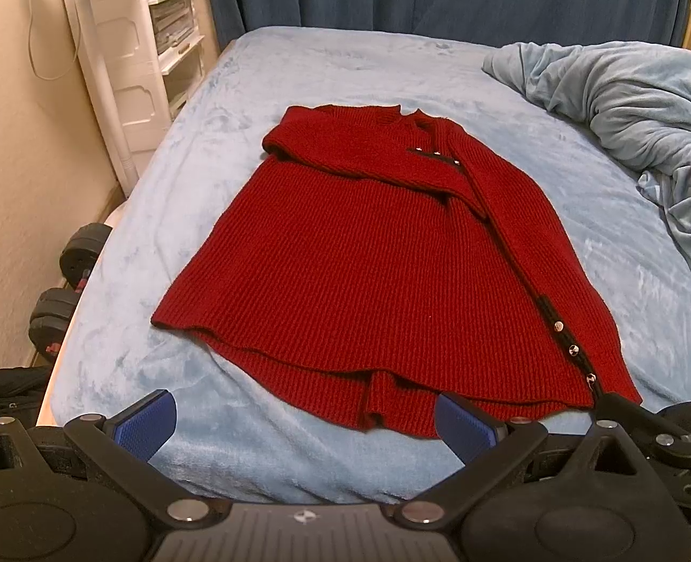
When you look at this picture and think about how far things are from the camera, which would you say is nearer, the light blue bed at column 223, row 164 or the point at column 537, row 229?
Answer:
The point at column 537, row 229.
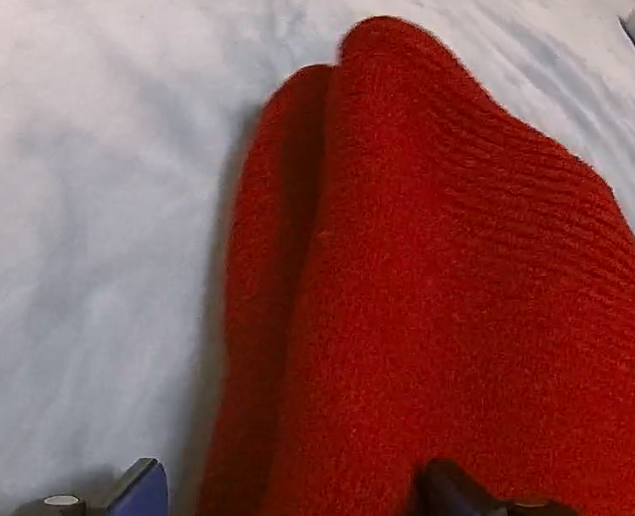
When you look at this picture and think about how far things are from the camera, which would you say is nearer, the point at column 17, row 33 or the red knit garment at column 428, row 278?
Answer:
The red knit garment at column 428, row 278.
